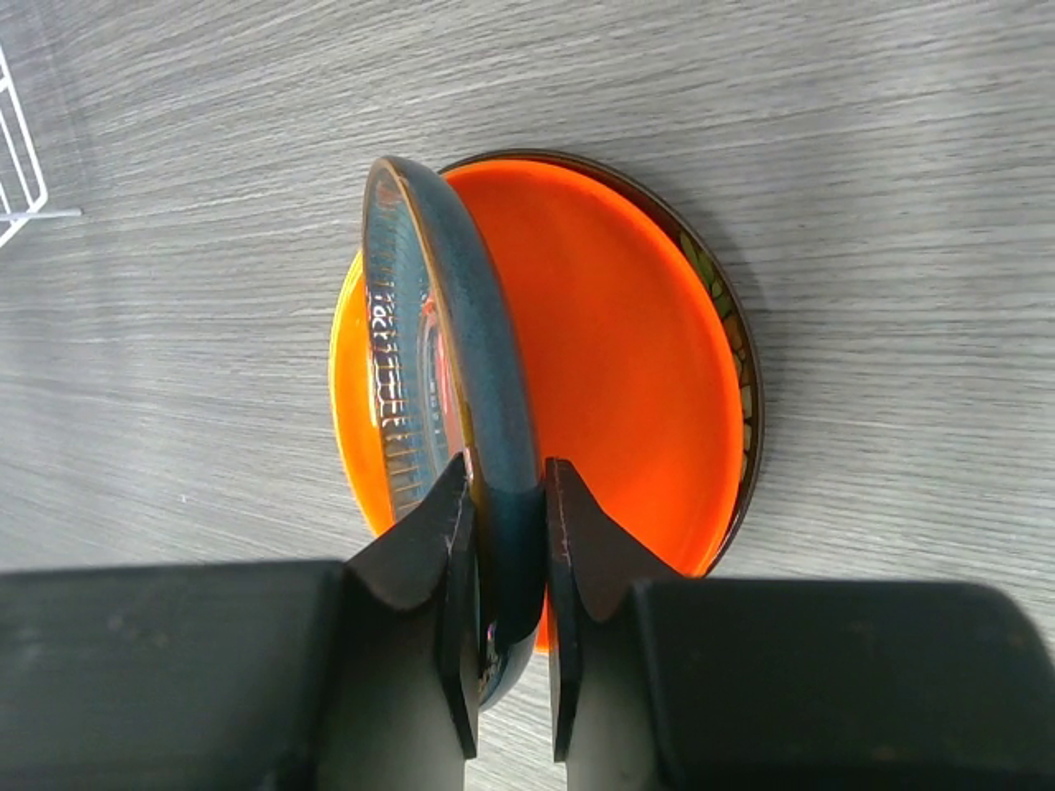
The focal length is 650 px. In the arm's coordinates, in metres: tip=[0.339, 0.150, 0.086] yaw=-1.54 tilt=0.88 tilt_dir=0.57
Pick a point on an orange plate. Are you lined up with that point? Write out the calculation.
Orange plate: at (623, 346)
Spot straight below the gripper: (599, 439)
Gap right in the image ≈ 0.008 m
Gap up in the image ≈ 0.027 m
Image right, in the arm's axes = (cos(yaw), sin(yaw)) = (cos(-1.54), sin(-1.54)) = (0.031, -1.000)
Image up, in the arm's axes = (-sin(yaw), cos(yaw)) = (1.000, 0.031)
Move = gap right × image right + gap up × image up = 0.008 × (0.031, -1.000) + 0.027 × (1.000, 0.031) = (0.027, -0.007) m
New position = tip + move = (0.339, 0.150) + (0.027, -0.007) = (0.366, 0.143) m
Length of the move = √(0.027² + (-0.007)²) = 0.028 m
Lined up (within 0.02 m)? 0.028 ≥ 0.02, so no
